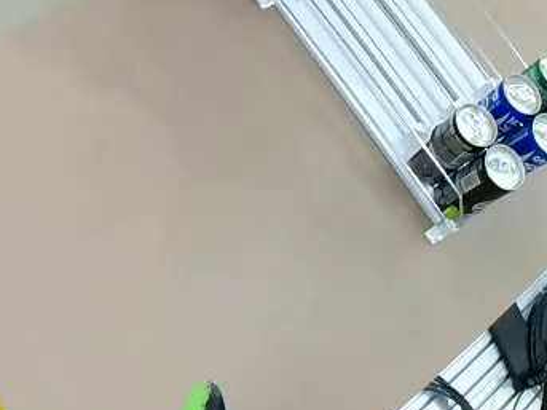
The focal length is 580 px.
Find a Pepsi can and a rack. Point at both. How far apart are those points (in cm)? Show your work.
Pepsi can: at (512, 102), depth ~ 60.8 cm
Rack: at (385, 47), depth ~ 73.9 cm
Gap in the image plane ~ 16.3 cm
Depth gap = 73.9 - 60.8 = 13.1 cm
Straight-line distance = sqrt(gap in the image plane**2 + depth gap**2) = sqrt(16.3**2 + 13.1**2) = 20.9 cm
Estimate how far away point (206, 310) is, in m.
0.563
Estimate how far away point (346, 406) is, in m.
0.585
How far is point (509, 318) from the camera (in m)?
0.858
